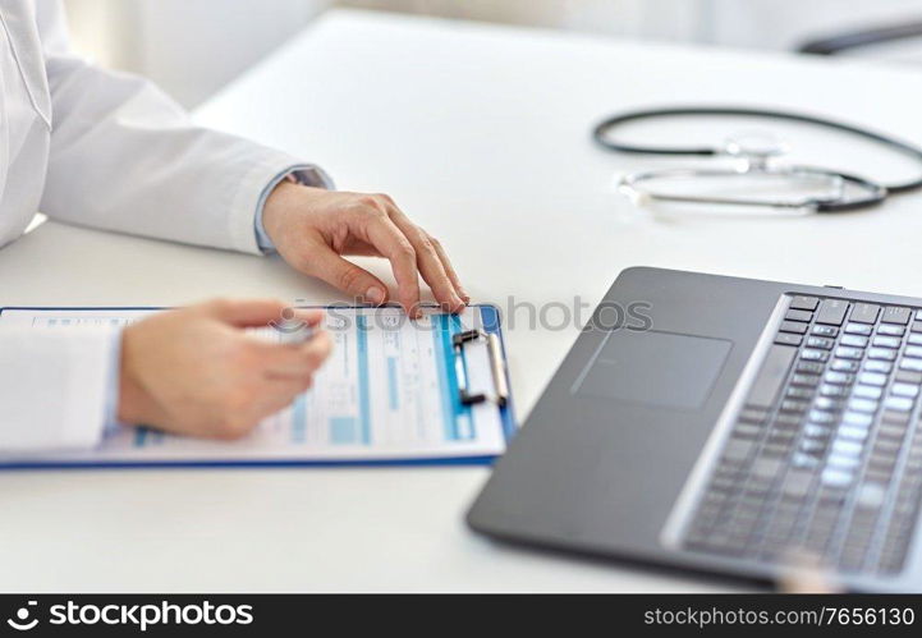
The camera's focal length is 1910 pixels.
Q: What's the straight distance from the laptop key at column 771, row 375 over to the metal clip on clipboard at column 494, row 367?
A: 0.20 m.
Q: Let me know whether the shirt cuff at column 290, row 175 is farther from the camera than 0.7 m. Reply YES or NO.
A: YES.
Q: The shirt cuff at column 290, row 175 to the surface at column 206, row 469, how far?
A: 0.40 m.
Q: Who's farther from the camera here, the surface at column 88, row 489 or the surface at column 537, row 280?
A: The surface at column 537, row 280.
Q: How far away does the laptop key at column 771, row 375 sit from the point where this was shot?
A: 1.32 m.
